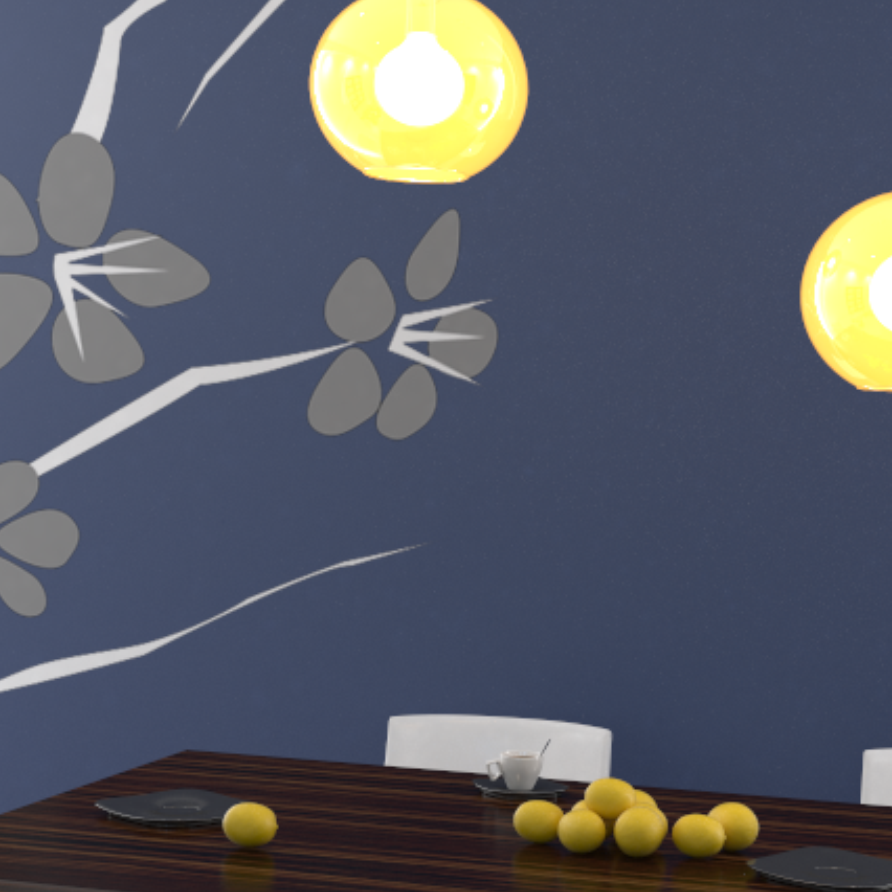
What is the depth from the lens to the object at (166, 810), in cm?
309.2
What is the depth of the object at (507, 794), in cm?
340.3
